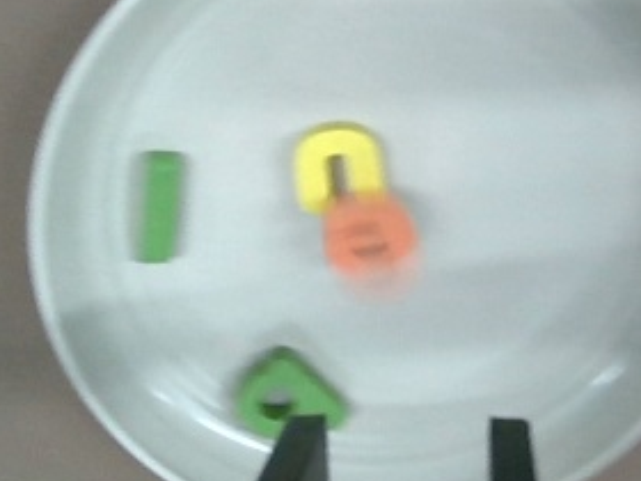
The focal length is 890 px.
Seen from the camera, the spot at pixel (486, 46) lies at a depth of 244 millimetres.
From where the picture was taken, the spot at pixel (378, 356) is about 285 millimetres away.
The spot at pixel (559, 207) appears at a camera distance of 266 millimetres.
The Euclidean distance from the spot at pixel (211, 127) to the spot at pixel (234, 310) measures 58 millimetres.
The spot at pixel (211, 127) lies at roughly 250 millimetres from the camera.
Taking depth into account, the spot at pixel (147, 216) and the spot at pixel (486, 46) are 105 millimetres apart.
Measured from the camera, the spot at pixel (104, 376) is 261 millimetres away.
